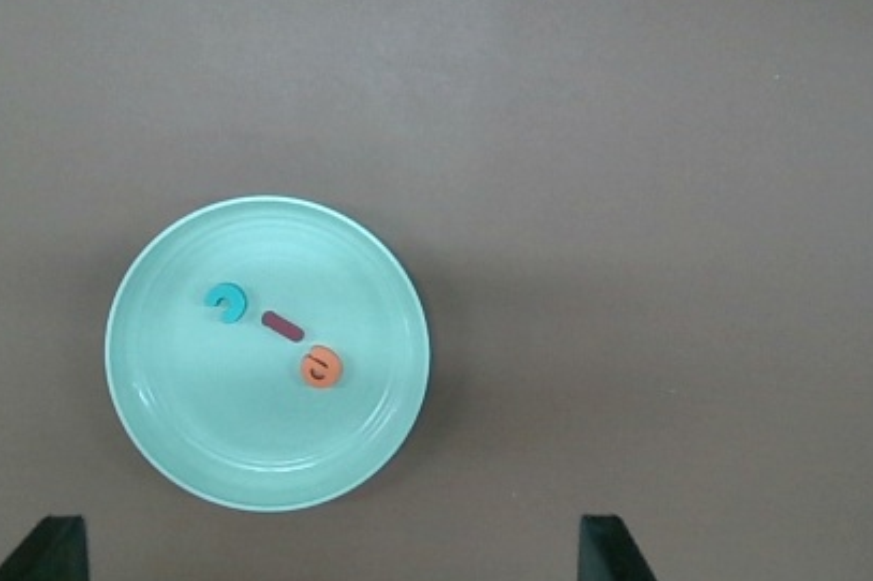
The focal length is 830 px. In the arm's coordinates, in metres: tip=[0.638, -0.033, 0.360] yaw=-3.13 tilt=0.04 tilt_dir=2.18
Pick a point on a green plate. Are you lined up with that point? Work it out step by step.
Green plate: at (217, 401)
Where the gripper would land: (357, 249)
Offset right in the picture ≈ -0.092 m
Offset up in the picture ≈ -0.097 m
Picture right, in the arm's axes = (cos(yaw), sin(yaw)) = (cos(-3.13), sin(-3.13)) = (-1.000, -0.012)
Picture up, in the arm's axes = (-sin(yaw), cos(yaw)) = (0.012, -1.000)
Move = offset right × picture right + offset up × picture up = -0.092 × (-1.000, -0.012) + (-0.097) × (0.012, -1.000) = (0.091, 0.098) m
New position = tip + move = (0.638, -0.033) + (0.091, 0.098) = (0.729, 0.065) m
Length of the move = √(0.091² + 0.098²) = 0.134 m
Lined up (within 0.02 m)? 0.134 ≥ 0.02, so no
